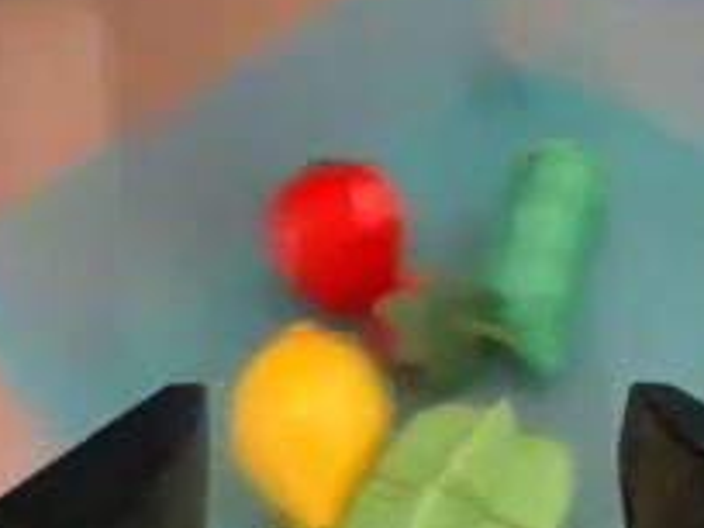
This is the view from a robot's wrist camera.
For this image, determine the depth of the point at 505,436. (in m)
Around 0.28 m.
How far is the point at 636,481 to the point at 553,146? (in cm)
That's roughly 27 cm.
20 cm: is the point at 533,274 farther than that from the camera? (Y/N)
Y.
